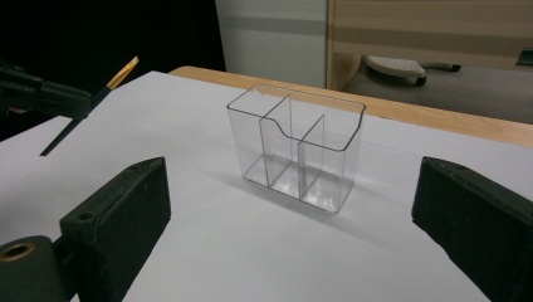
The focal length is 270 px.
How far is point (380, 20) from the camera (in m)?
1.265
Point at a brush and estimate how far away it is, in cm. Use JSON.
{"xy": [94, 100], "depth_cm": 27.6}
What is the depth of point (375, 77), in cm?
185.8
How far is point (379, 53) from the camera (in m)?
1.357
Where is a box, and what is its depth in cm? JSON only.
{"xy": [296, 145], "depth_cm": 25.4}
